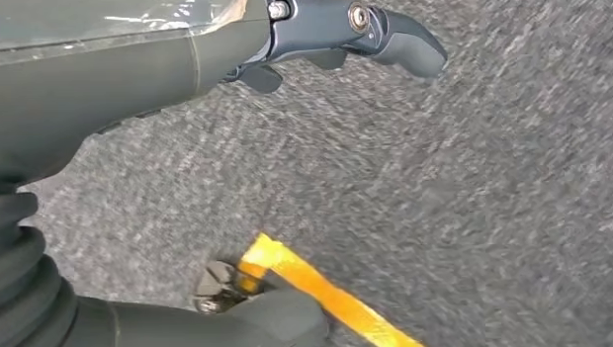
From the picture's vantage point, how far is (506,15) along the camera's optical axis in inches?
16.82

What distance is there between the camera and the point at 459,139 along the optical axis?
439mm

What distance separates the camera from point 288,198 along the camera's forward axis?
1.572 feet

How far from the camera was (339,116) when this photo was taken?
0.467 meters

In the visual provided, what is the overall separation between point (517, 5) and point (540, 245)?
0.824 feet

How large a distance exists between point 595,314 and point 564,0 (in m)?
0.324

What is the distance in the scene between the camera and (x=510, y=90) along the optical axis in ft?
1.401

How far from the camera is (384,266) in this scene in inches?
17.95

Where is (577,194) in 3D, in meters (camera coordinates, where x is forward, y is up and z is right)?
(0.416, -0.021, 0.278)

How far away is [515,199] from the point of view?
0.428 meters

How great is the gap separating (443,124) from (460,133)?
0.067 feet

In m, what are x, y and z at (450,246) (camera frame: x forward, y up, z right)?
(0.441, -0.077, 0.152)

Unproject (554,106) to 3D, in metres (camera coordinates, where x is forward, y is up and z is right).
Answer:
(0.419, 0.069, 0.255)

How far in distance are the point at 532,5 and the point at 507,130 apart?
133 millimetres

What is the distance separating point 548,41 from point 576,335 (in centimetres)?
30.4

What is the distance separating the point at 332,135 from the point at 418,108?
0.319 feet

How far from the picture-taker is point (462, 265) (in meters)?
0.438

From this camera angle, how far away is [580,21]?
41.2cm
